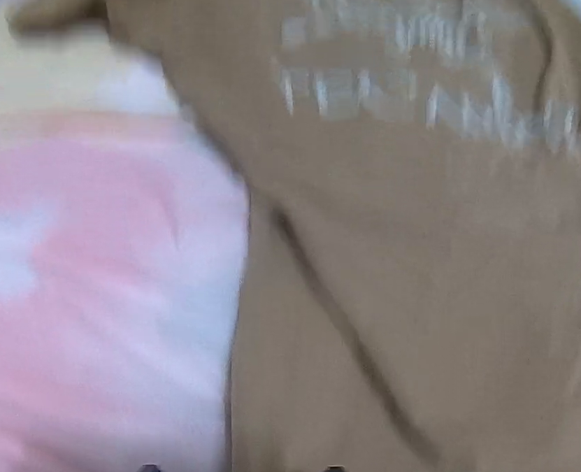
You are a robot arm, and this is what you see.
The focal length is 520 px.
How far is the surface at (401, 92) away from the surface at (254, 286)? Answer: Approximately 21.8 cm.
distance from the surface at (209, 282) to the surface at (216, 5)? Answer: Approximately 28.3 cm.
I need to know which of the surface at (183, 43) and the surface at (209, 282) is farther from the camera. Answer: The surface at (183, 43).
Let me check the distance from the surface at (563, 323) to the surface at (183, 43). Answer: Approximately 33.6 cm.
